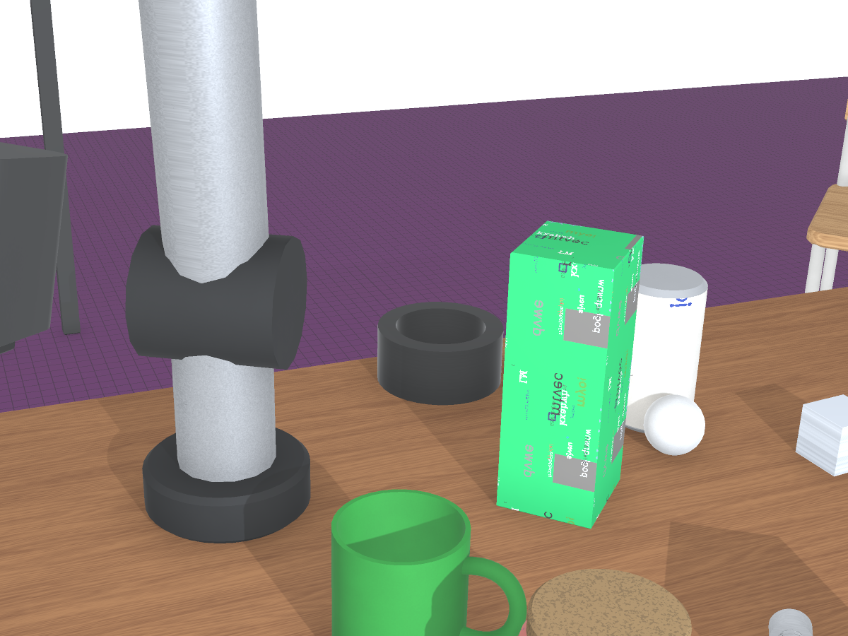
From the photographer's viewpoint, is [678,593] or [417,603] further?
[678,593]

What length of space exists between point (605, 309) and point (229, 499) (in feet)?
0.894

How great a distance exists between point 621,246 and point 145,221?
3.340m

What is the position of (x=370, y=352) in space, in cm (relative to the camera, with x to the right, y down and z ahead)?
(-13.3, 8.6, 309.9)

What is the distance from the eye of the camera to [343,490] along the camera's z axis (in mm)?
888

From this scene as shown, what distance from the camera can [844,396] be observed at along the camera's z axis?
0.954 m

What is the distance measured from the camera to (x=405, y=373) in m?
1.013

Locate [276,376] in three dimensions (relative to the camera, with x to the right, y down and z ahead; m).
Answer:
(-0.126, 0.050, 1.057)

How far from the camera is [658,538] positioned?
2.755 feet

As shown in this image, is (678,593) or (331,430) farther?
(331,430)

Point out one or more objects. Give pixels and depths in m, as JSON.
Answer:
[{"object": "box", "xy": [567, 370], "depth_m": 0.812}, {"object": "ball", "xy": [674, 425], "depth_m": 0.921}]

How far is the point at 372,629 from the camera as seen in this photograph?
2.226 ft

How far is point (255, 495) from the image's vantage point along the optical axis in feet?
2.670

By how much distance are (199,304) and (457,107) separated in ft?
15.960

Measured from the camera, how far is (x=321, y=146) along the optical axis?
4867mm

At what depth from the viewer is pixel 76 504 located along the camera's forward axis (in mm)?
861

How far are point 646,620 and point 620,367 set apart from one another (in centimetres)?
28.2

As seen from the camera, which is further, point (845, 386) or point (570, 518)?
point (845, 386)
